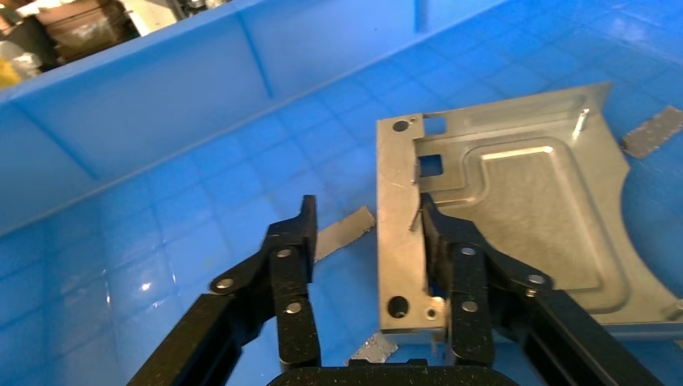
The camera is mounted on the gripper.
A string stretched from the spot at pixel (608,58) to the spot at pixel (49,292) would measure 47.1 centimetres.
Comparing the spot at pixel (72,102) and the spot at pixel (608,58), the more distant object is the spot at pixel (608,58).
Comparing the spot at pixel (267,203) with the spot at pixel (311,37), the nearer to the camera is the spot at pixel (267,203).
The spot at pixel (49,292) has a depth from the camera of 24.5 centimetres.
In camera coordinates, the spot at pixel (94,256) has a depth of 25.9 centimetres.
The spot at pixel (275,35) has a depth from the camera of 28.9 centimetres.
